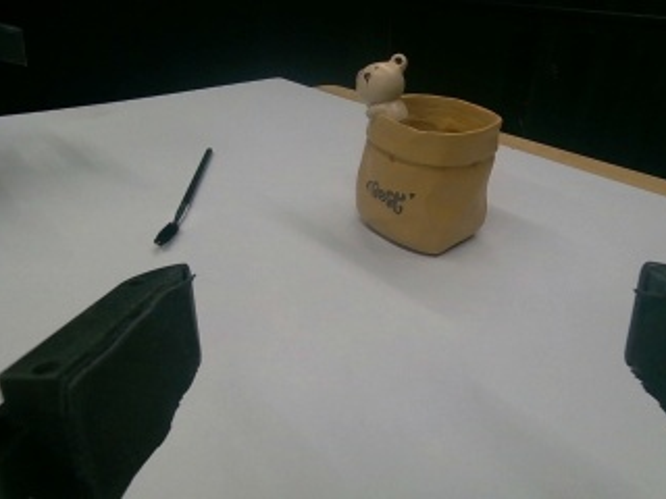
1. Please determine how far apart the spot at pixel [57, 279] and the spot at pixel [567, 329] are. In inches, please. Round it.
11in.
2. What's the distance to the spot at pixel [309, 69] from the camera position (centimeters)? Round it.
153cm.
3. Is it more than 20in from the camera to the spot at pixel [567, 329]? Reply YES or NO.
NO.
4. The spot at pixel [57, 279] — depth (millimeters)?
257mm.
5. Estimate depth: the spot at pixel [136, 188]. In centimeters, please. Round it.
36cm.
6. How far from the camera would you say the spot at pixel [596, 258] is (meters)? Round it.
0.27m.
